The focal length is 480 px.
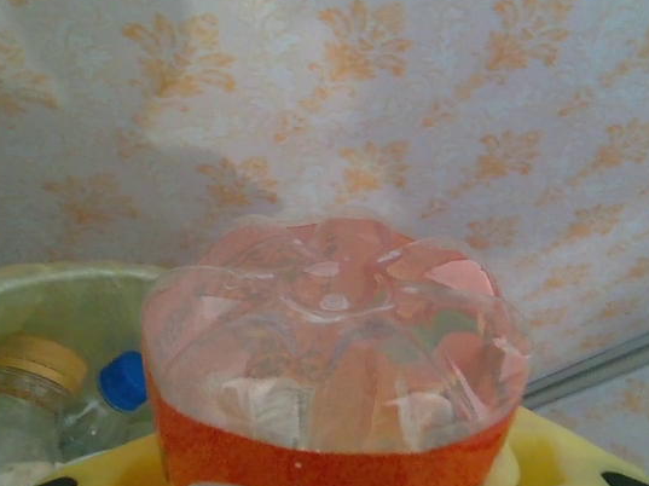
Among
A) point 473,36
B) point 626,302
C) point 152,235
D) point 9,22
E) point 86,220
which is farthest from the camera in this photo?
point 626,302

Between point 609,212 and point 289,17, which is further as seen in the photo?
point 609,212

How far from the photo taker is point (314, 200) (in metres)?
0.341

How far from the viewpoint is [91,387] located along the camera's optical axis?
261mm

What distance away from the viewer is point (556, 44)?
0.878 ft

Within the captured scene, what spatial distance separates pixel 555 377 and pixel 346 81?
0.638m

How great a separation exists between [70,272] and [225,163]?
0.123 m

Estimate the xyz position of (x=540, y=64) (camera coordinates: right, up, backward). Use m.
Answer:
(0.128, 0.105, -0.277)

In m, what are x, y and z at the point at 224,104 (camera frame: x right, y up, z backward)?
(-0.056, 0.078, -0.268)

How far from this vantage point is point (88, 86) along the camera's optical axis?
0.247 meters

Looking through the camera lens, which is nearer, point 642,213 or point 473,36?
point 473,36

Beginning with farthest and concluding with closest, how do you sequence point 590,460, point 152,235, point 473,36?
point 152,235 → point 473,36 → point 590,460

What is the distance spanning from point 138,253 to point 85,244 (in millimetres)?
37

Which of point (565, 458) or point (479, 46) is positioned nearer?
point (565, 458)

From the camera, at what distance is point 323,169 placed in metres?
0.319

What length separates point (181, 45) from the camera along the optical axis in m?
0.237

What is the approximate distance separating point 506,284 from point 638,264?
0.473 ft

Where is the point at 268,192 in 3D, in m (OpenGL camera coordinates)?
(-0.038, 0.035, -0.329)

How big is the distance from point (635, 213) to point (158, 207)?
0.399 metres

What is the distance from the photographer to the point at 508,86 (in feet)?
0.938

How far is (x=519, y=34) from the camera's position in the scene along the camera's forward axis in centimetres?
25.9

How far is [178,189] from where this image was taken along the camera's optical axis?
0.314 meters

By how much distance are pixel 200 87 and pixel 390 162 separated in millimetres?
134
